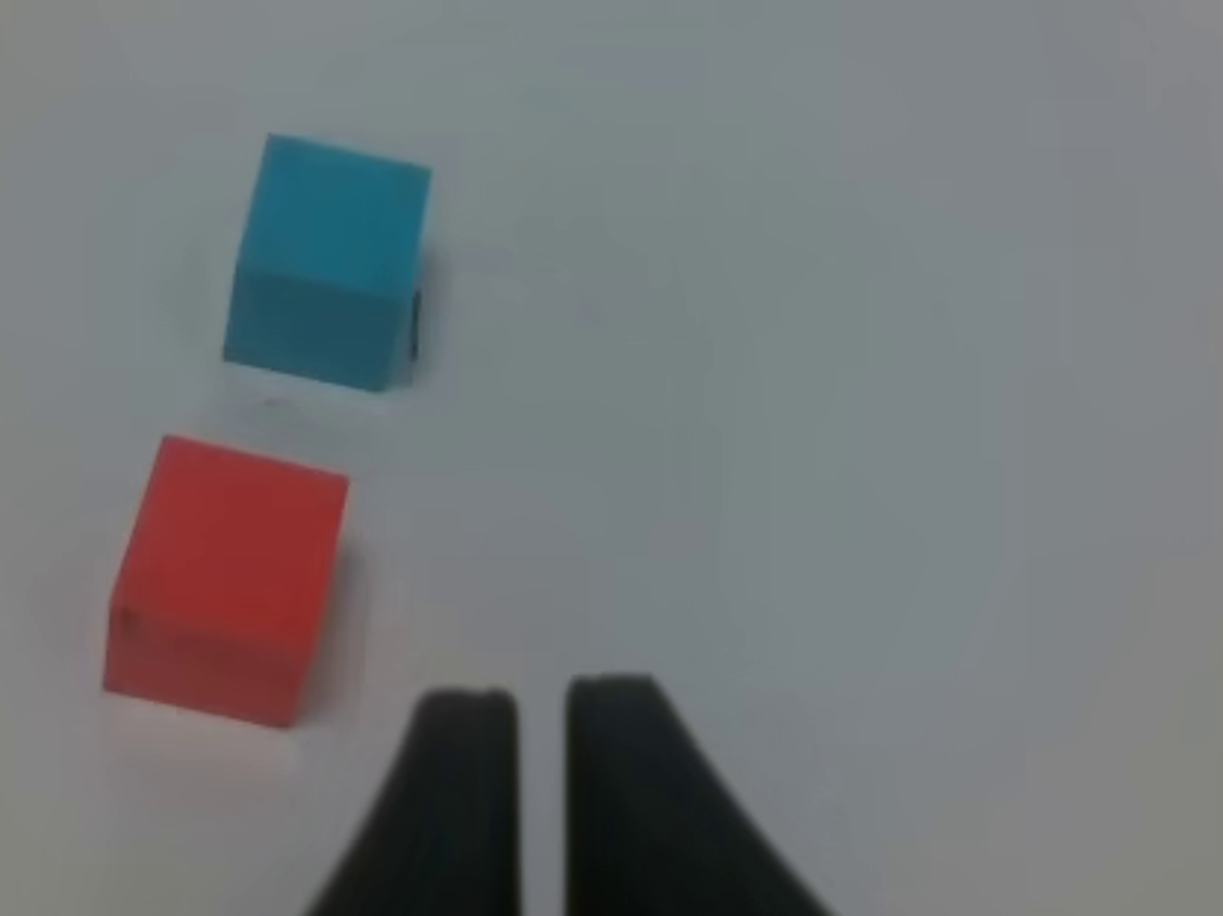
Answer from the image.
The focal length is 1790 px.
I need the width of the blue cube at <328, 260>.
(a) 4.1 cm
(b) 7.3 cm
(a) 4.1 cm

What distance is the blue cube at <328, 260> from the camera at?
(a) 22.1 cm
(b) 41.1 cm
(b) 41.1 cm

